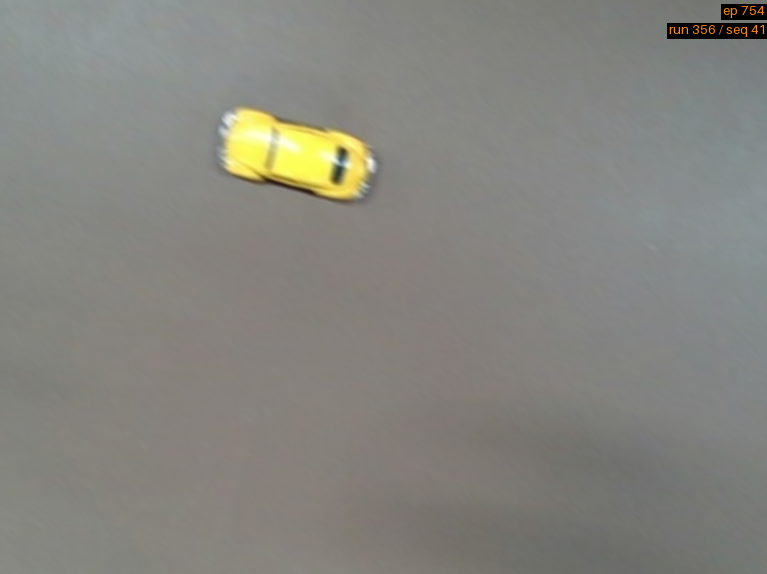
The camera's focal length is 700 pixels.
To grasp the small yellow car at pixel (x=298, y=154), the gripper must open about 0.043 metres.
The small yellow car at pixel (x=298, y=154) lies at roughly 0.496 metres from the camera.
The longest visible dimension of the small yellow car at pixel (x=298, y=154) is 0.115 metres.
